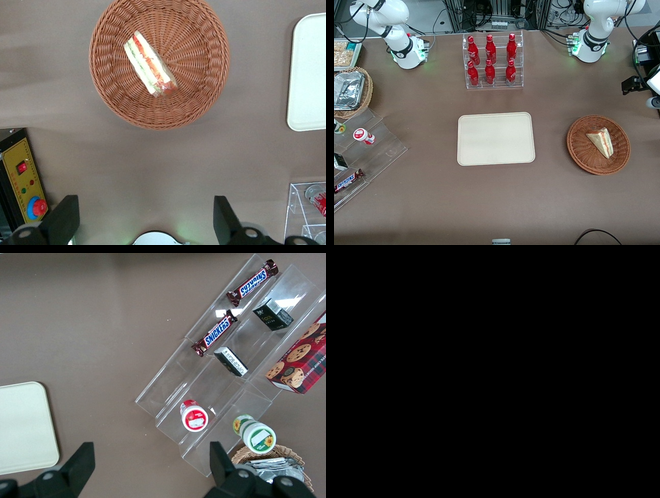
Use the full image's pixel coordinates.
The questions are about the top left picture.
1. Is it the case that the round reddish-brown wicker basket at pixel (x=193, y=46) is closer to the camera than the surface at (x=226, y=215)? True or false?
false
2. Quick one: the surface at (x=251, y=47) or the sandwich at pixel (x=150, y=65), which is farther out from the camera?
the surface at (x=251, y=47)
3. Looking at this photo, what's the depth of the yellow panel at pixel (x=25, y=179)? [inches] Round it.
23 inches
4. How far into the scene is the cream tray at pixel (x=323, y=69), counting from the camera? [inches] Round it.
20 inches
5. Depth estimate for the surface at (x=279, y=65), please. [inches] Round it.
21 inches
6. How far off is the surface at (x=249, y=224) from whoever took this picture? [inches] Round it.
27 inches
